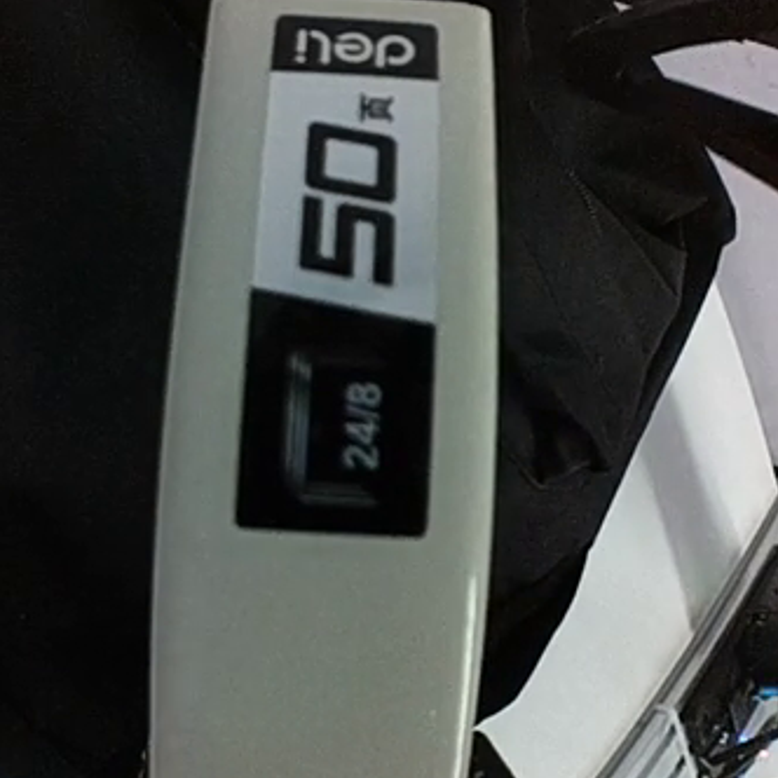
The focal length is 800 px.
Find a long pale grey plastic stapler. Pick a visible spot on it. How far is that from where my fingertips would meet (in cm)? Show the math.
Where the fingertips would meet: at (315, 761), depth ≈ 9.4 cm
Long pale grey plastic stapler: at (322, 516), depth ≈ 6.1 cm
Ahead = object depth - fingertip depth = 6.1 - 9.4 = -3.3 cm
Right of the fingertips ≈ 0.0 cm
Down from the fingertips ≈ -3.9 cm
Total distance = √(ahead² + right² + down²) = √((-3.3)² + 0.0² + (-3.9)²) = 5.1 cm
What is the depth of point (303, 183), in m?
0.066
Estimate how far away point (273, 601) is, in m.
0.060
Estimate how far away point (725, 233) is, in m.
0.336
